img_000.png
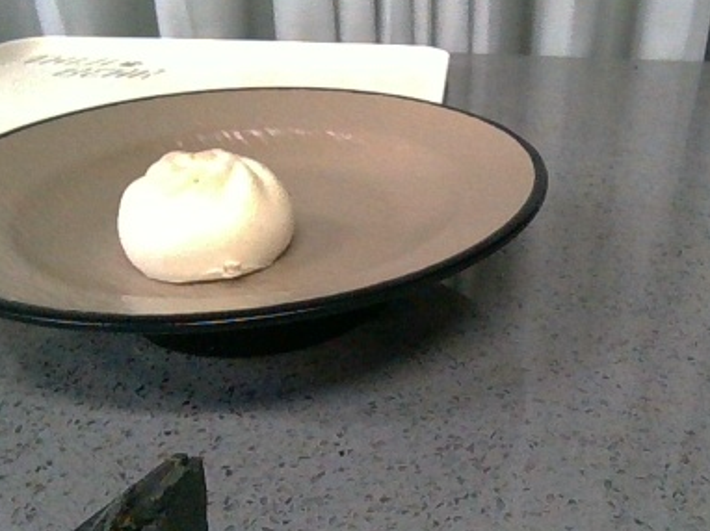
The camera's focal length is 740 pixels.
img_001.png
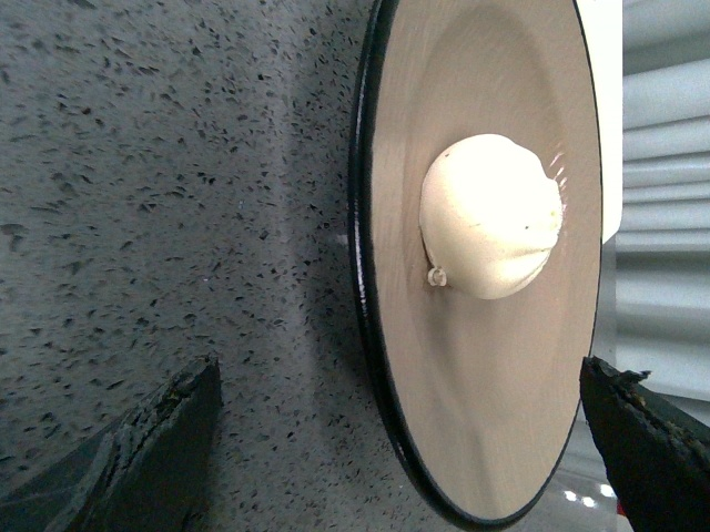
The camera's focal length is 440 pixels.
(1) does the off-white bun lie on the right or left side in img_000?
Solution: Left
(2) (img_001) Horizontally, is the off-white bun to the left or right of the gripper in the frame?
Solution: Right
